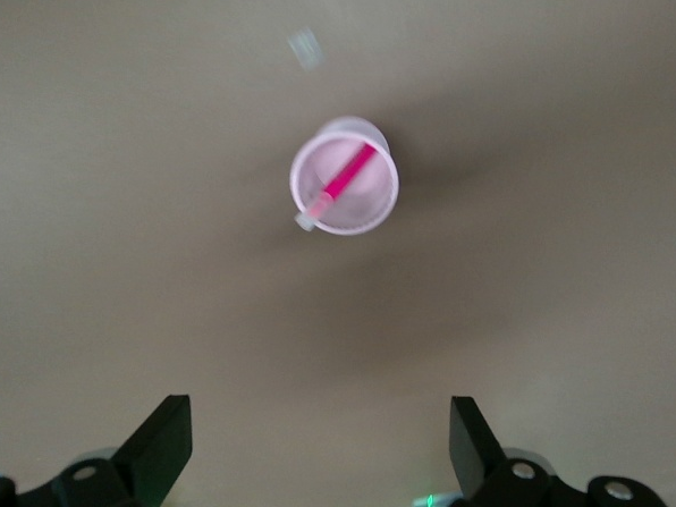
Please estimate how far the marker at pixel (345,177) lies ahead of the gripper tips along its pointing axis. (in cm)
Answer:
24.7 cm
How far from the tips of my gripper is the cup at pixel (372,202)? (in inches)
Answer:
11.0 in
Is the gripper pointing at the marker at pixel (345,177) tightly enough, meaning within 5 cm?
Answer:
no
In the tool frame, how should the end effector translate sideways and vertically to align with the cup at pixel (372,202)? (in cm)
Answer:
right by 3.1 cm and up by 7.5 cm
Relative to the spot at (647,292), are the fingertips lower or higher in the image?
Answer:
lower
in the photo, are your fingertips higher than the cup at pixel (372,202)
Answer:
no
